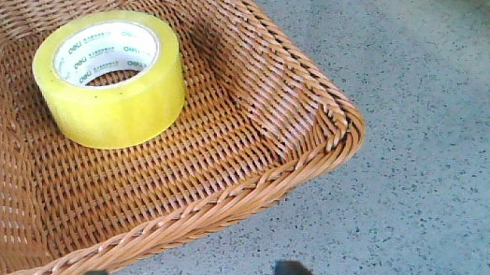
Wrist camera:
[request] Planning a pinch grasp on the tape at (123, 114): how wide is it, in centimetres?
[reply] ~10.1 cm
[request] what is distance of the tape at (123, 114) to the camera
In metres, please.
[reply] ~0.321 m
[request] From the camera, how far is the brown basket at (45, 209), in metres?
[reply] ~0.323 m
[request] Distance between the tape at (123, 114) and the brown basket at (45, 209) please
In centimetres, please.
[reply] ~8.6 cm
